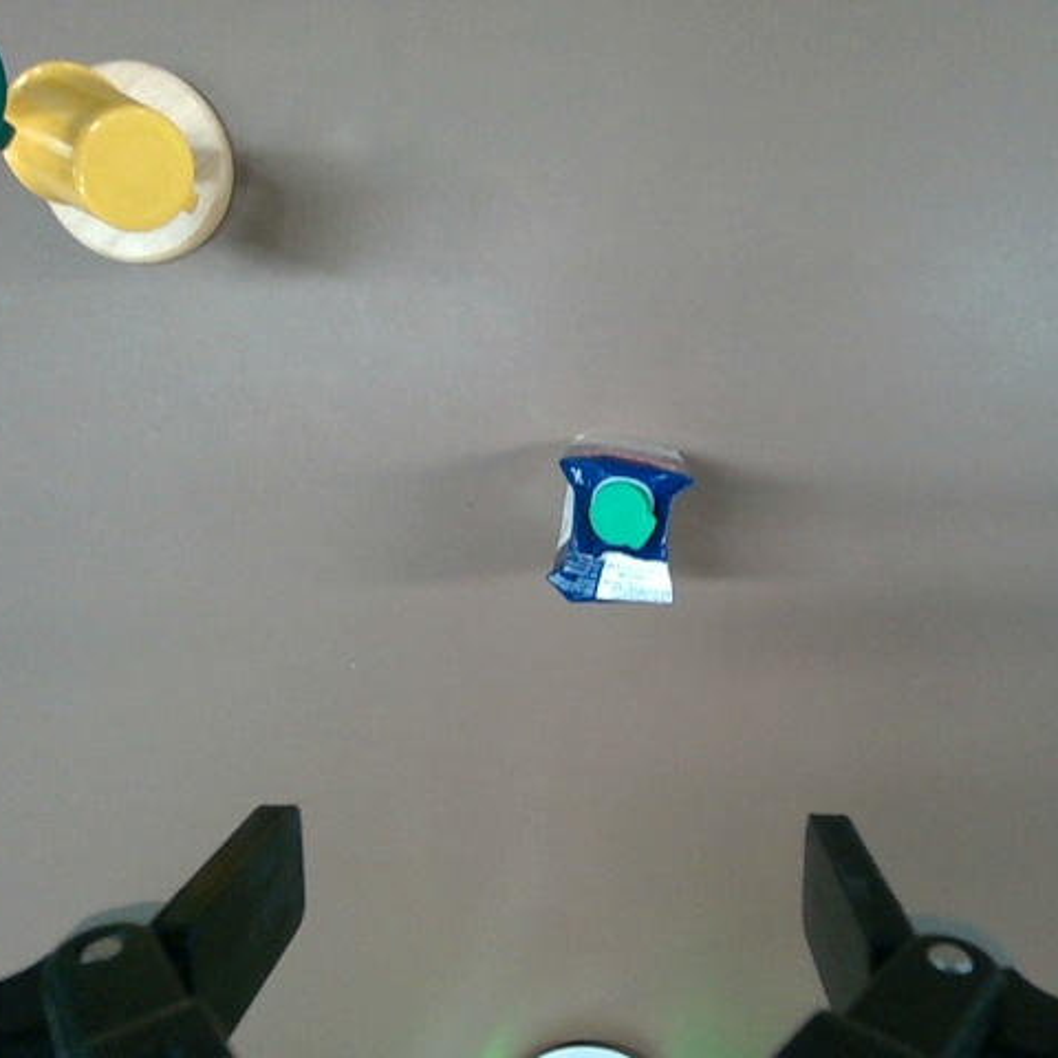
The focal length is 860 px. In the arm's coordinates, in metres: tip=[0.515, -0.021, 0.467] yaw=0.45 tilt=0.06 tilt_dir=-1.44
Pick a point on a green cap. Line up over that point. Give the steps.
Green cap: pixel (624, 505)
Spot straight below the gripper: (598, 583)
Error right in the picture: about 0.015 m
Error up in the picture: about 0.040 m
Picture right, in the arm's axes = (cos(yaw), sin(yaw)) = (cos(0.45), sin(0.45)) = (0.900, 0.435)
Picture up, in the arm's axes = (-sin(yaw), cos(yaw)) = (-0.435, 0.900)
Move = error right * picture right + error up * picture up = 0.015 * (0.900, 0.435) + 0.040 * (-0.435, 0.900) = (-0.004, 0.043) m
Target = tip + move = (0.515, -0.021) + (-0.004, 0.043) = (0.511, 0.022) m
Distance to move = sqrt((-0.004)^2 + 0.043^2) = 0.043 m
Already lined up (within 0.02 m)? 0.043 >= 0.02, so no
